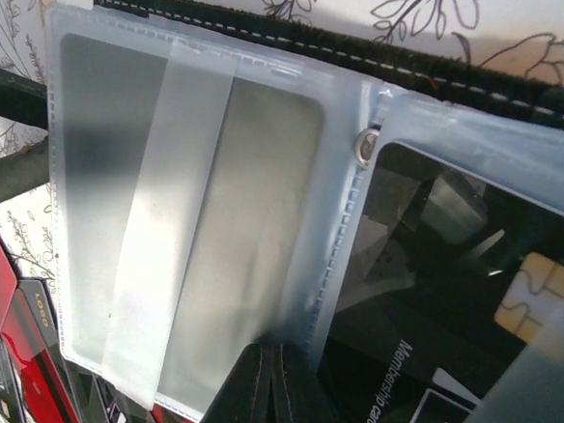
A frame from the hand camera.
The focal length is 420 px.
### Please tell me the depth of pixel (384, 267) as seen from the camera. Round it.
0.07 metres.

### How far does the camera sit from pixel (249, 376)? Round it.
0.07 metres.

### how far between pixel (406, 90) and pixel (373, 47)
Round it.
0.01 metres.

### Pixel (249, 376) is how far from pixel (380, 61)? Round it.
0.06 metres.

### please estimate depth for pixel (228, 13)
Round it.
0.08 metres.

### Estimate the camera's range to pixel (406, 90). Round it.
0.06 metres.

